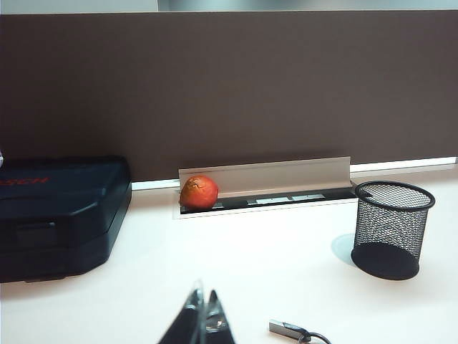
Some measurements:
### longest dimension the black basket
approximately 12.8 cm

